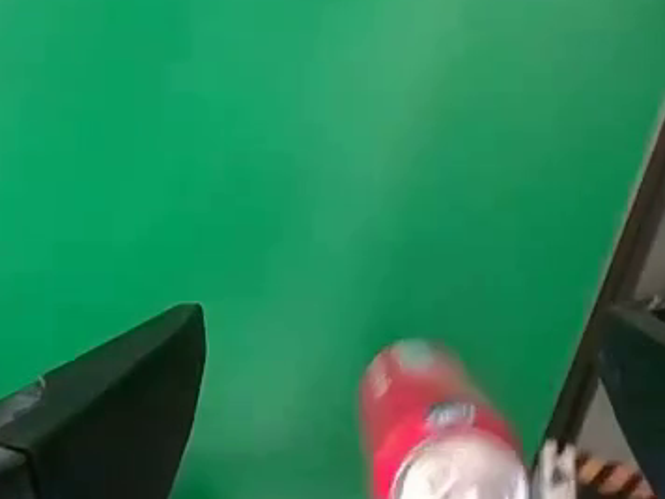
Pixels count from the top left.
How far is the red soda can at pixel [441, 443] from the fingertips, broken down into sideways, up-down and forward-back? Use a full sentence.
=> The red soda can at pixel [441, 443] is 1.0 inches to the right, 4.1 inches down and 3.7 inches forward.
